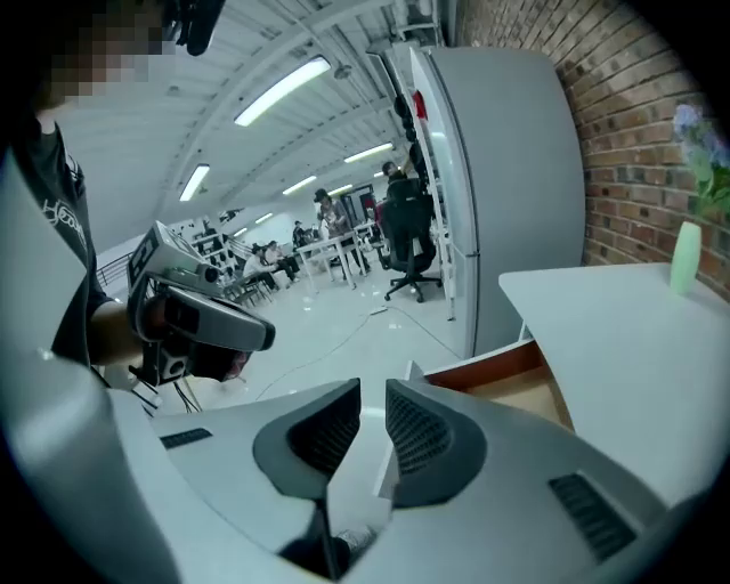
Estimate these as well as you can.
Who's closer to the camera, the point at (225, 337) or the drawer at (516, 384)?
That would be the point at (225, 337).
For my depth test, please say which of the point at (313, 301) and the point at (448, 299) is the farther object.
That would be the point at (313, 301).
hey which is further back, the point at (275, 301) or the point at (499, 270)
The farther one is the point at (275, 301).
Are the camera and the point at (282, 285) separated by more than 2 m?
Yes.
I want to know how far the point at (405, 313) is from the camera.
Maybe 1.66 m.
How distant is the point at (448, 299) from the drawer at (516, 384)?
About 1.05 m.
